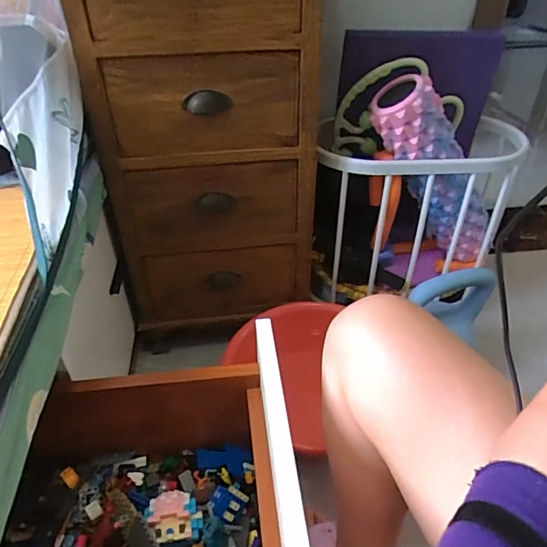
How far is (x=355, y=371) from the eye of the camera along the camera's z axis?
1.547ft

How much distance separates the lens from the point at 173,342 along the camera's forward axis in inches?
40.69

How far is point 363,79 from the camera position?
87.4 cm

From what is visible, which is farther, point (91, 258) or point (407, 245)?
point (407, 245)

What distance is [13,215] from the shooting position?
0.62 metres

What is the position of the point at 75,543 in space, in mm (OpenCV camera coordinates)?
(-246, 336, 567)

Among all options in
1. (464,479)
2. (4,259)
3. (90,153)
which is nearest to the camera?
(464,479)

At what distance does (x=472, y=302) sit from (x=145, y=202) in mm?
658

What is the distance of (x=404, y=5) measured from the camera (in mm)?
894

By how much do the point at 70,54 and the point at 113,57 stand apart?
0.06 m

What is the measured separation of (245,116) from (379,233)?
14.95 inches

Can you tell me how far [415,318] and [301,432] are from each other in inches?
16.51

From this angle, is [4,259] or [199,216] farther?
[199,216]

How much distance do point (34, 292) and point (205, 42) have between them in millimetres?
441

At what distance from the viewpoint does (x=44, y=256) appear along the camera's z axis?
54.0 cm

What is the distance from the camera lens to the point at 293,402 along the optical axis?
0.87 metres

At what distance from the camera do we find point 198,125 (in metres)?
0.75

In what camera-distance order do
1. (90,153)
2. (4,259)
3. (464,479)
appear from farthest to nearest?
(90,153)
(4,259)
(464,479)

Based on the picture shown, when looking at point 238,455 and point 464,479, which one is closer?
point 464,479

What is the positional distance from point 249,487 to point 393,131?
24.87 inches

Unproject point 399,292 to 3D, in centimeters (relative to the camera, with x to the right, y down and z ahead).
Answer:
(28.4, 4.3, 102.6)

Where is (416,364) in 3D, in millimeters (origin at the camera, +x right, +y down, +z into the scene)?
(145, 92, 461)

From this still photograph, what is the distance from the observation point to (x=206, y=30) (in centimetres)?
65.9
